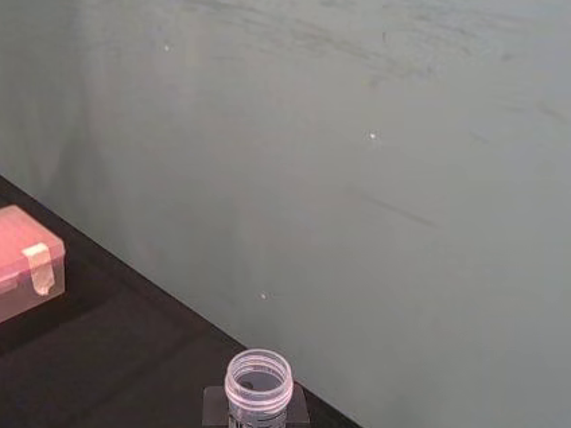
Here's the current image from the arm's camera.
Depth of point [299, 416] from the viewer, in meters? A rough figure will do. 0.15 m.
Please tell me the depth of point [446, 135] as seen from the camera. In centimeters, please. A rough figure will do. 64 cm.
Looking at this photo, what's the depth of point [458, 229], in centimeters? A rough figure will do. 67 cm.
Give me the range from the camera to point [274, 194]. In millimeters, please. 828 mm.
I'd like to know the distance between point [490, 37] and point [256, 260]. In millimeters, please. 502 mm.
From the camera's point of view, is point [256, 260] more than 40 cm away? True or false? True.
